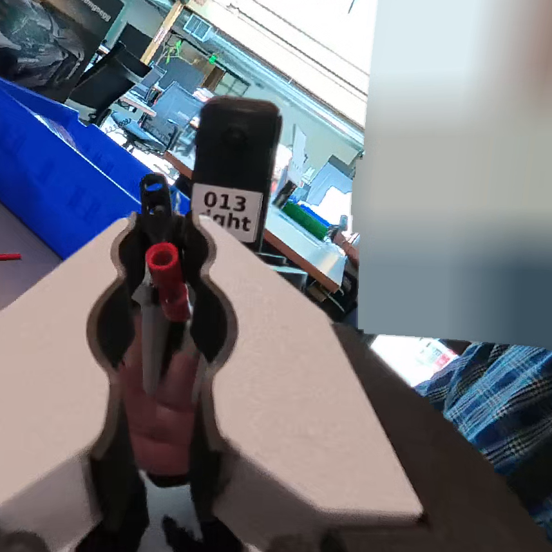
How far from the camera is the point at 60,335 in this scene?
3.30 inches

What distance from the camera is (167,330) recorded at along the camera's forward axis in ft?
0.535

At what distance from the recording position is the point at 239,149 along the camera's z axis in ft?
0.922

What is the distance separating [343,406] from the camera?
0.081 m

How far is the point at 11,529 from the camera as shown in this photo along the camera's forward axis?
0.057 m
